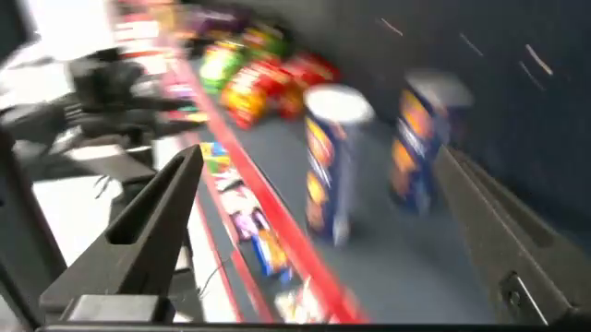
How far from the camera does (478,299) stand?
361 millimetres

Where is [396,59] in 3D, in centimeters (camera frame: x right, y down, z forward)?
(20.9, -21.6, 61.4)

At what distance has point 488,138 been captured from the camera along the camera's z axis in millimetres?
485

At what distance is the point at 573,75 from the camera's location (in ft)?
1.209

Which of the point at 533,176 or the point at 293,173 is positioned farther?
the point at 293,173

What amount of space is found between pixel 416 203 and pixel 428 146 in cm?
11.0

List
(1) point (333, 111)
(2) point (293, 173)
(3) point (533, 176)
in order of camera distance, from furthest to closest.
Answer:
(2) point (293, 173) → (3) point (533, 176) → (1) point (333, 111)

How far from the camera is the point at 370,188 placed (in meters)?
0.539

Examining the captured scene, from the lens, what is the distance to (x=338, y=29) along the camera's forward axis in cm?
75.7

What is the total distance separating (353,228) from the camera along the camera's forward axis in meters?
0.457

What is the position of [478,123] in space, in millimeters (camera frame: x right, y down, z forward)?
(302, -69, 492)

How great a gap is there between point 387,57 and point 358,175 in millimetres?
267

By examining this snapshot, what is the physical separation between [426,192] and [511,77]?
0.204m

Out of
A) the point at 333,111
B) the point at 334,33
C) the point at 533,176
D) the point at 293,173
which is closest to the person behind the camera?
the point at 333,111

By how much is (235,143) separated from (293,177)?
0.617ft

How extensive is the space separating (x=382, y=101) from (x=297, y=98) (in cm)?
22.7

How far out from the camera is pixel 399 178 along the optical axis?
48.0 cm

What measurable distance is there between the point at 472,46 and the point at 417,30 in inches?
4.53

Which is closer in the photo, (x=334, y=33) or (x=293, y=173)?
(x=293, y=173)

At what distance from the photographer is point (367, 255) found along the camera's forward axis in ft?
1.355

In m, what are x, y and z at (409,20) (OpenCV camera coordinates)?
(0.216, -0.271, 0.563)

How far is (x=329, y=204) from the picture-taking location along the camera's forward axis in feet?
1.267

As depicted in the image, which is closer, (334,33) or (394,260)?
(394,260)
